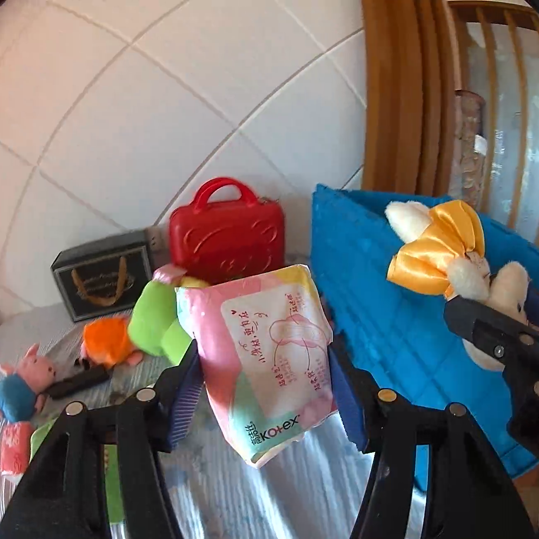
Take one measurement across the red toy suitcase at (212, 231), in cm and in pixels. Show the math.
Physical span: about 28.5 cm
Edges: (169, 241), (283, 215)
Span in pixels = sqrt((283 - 169)^2 + (241 - 215)^2) = 117 px
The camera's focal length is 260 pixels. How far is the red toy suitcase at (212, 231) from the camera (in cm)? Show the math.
Depth = focal length * physical span / span in pixels = 260 * 28.5 / 117 = 63.3 cm
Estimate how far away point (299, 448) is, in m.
0.328
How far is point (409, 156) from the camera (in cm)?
70.7
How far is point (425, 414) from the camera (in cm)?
6.3
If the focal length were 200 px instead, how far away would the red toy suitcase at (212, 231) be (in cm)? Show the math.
Depth = focal length * physical span / span in pixels = 200 * 28.5 / 117 = 48.7 cm
